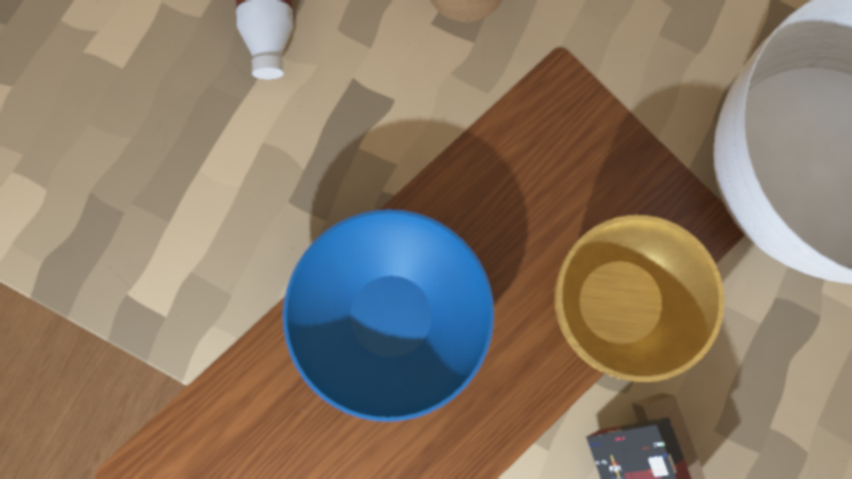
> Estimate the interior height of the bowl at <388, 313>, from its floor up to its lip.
0.049 m
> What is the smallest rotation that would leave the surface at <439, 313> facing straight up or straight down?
35 deg
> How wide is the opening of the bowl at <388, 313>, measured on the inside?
0.185 m
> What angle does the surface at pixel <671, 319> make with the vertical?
40 deg
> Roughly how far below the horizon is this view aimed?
82 deg
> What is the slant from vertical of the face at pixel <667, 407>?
89 deg
